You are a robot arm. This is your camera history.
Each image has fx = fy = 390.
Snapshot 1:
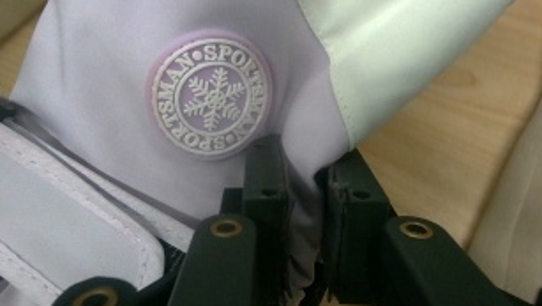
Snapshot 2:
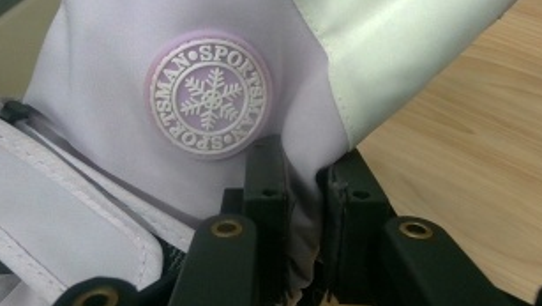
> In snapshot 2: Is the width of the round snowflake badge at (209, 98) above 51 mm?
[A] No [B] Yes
[A] No
